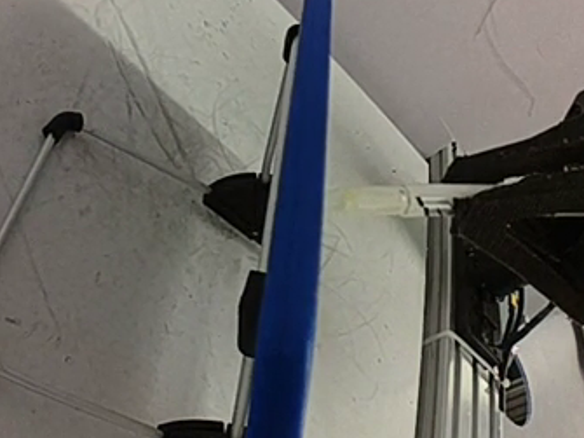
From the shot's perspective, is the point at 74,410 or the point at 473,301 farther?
the point at 473,301

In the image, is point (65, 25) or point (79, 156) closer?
point (79, 156)

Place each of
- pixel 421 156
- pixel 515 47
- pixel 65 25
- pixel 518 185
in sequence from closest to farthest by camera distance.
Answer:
pixel 518 185 → pixel 65 25 → pixel 515 47 → pixel 421 156

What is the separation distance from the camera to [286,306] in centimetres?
6.8

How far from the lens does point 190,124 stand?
1.310ft

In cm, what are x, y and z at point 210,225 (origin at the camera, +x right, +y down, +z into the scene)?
(-5.1, 0.4, 36.5)

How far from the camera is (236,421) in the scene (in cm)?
24.1

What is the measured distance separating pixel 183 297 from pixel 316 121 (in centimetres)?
24.5

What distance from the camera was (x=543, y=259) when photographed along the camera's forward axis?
0.20 metres

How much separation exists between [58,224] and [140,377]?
0.283 feet

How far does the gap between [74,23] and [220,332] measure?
220 millimetres

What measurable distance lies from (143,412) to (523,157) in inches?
7.89

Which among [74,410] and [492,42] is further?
[492,42]

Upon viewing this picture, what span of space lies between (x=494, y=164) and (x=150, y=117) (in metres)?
0.25

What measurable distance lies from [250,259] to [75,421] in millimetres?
167

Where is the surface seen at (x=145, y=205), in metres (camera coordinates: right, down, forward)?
(-0.083, -0.008, 0.332)

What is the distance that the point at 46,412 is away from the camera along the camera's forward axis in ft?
0.75

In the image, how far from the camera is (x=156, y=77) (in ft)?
1.30

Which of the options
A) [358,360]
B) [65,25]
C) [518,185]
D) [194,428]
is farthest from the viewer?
[358,360]

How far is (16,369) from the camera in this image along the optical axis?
22.9 cm

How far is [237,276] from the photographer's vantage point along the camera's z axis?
36.2cm

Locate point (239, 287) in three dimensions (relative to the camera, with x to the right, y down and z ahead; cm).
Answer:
(-3.2, 4.1, 35.8)

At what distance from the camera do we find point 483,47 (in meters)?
0.64
